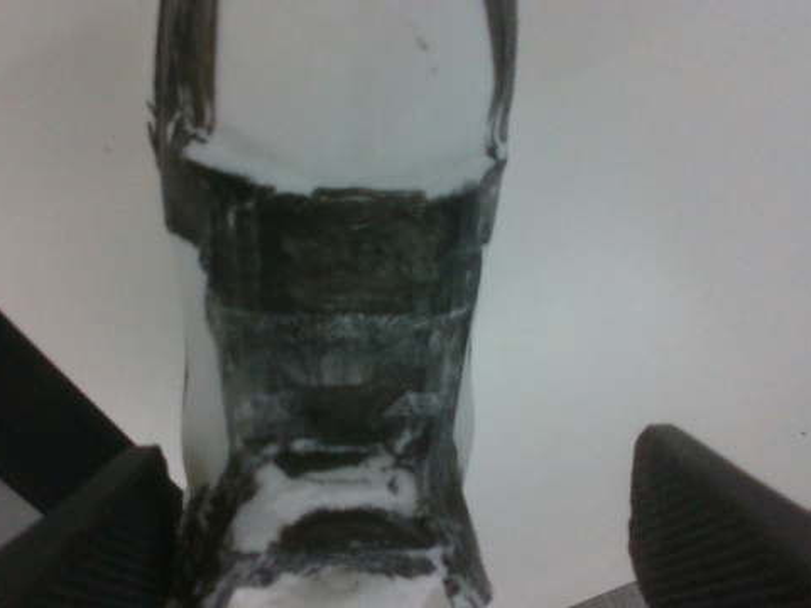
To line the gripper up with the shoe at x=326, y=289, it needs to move 1.1 cm left.
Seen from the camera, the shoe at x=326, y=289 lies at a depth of 8.9 cm.
